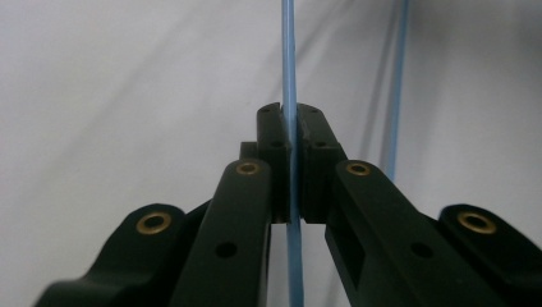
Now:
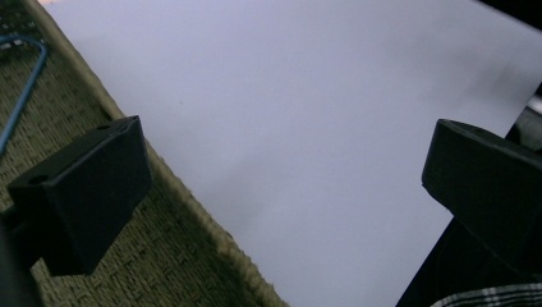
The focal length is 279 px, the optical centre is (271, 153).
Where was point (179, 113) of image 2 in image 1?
out of view
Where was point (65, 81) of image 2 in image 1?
out of view
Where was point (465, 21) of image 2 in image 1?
out of view
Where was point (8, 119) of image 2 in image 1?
out of view
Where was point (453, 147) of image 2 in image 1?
on the gripper
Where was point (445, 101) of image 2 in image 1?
out of view
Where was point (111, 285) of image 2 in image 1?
out of view
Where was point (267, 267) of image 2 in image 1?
out of view
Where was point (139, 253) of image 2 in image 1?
out of view
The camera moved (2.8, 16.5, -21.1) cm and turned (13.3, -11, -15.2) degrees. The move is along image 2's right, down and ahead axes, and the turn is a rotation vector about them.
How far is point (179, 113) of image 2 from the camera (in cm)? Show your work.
In image 1: out of view, so can't triangulate
Estimated depth ≈ 28.0 cm
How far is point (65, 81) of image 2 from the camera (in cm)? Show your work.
In image 1: out of view, so can't triangulate
Estimated depth ≈ 28.1 cm
